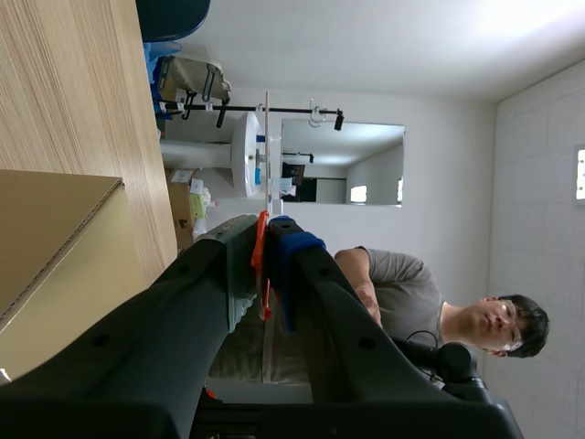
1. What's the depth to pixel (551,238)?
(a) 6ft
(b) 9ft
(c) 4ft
(a)
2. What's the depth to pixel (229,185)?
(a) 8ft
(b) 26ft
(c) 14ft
(a)
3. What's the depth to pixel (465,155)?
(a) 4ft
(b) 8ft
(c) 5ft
(b)
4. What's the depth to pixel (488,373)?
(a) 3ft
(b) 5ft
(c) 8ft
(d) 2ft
(c)
